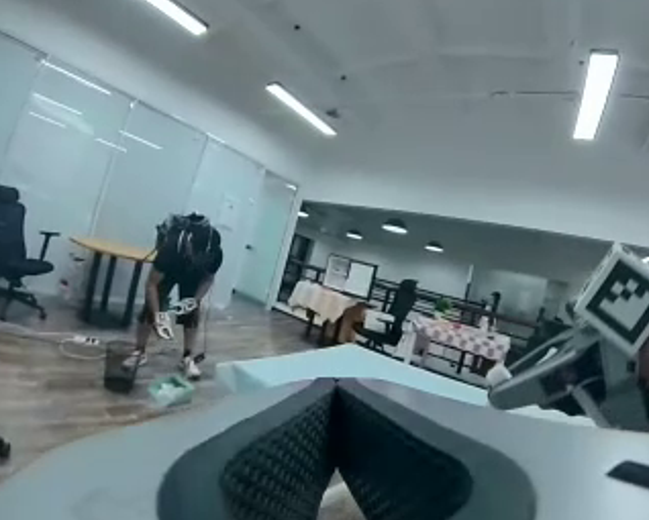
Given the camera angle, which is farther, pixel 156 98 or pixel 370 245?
pixel 370 245

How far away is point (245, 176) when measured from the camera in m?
4.51

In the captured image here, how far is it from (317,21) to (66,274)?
3946 millimetres

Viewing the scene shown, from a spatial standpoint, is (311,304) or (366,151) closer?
(311,304)

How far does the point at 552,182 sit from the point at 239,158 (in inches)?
171.04

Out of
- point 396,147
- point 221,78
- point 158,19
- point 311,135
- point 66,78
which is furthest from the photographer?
point 311,135

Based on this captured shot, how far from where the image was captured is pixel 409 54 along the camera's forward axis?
3120 millimetres

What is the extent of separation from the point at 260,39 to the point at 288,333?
12.854ft

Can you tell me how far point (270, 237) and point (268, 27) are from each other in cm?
351.1

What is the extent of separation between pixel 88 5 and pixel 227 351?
4.01 m

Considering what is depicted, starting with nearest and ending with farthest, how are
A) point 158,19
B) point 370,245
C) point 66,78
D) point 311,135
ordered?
point 66,78
point 158,19
point 311,135
point 370,245

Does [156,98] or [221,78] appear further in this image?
[221,78]

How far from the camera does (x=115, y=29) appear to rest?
2.48 m

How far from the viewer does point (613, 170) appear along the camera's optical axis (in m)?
2.89

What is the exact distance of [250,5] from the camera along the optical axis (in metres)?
2.63

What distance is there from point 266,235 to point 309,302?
2.16 meters

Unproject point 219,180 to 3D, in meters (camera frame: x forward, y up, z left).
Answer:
(4.159, 1.117, 1.498)

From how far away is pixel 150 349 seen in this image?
7.998 ft

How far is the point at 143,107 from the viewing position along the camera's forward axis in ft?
10.02

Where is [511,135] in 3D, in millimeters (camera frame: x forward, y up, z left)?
(3634, 1669, -2571)

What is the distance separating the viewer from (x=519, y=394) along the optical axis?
0.873 feet

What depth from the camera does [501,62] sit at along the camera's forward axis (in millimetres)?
2737

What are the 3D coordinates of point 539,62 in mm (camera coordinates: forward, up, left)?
(2481, 2058, -2302)
